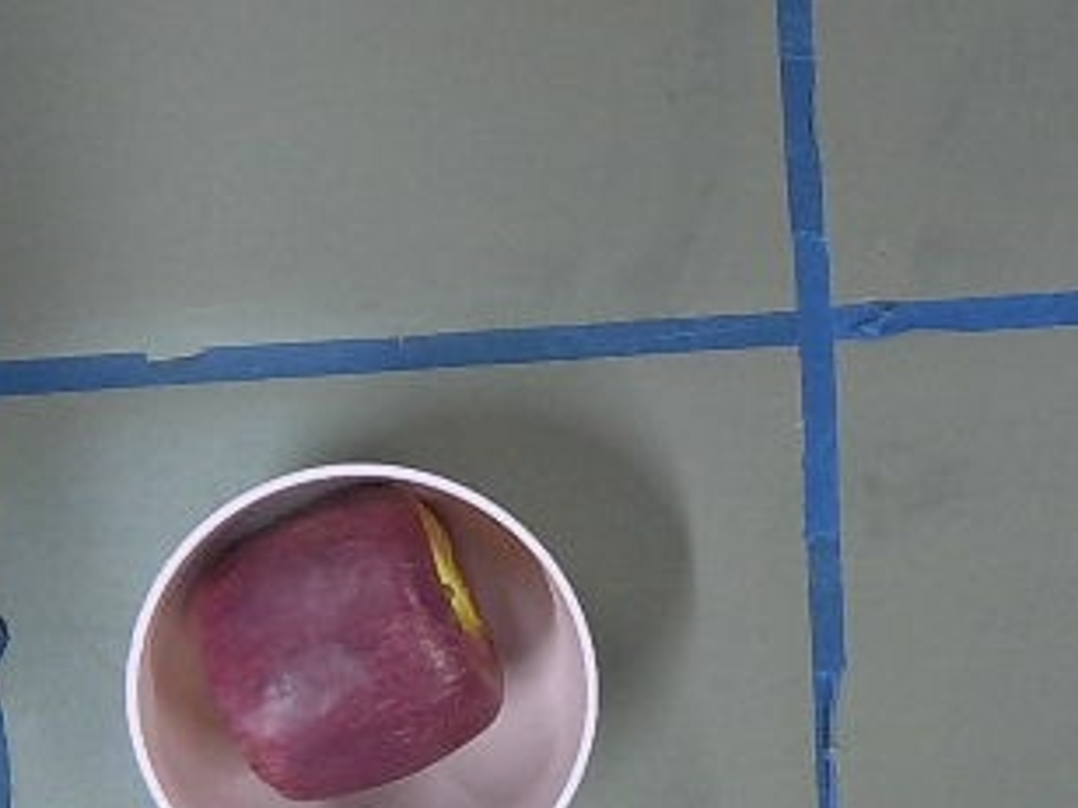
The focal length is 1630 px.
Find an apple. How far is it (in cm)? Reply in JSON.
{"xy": [344, 638], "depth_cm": 40.6}
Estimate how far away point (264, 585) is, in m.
0.41
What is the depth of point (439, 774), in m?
0.47
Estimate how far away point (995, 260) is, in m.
0.47
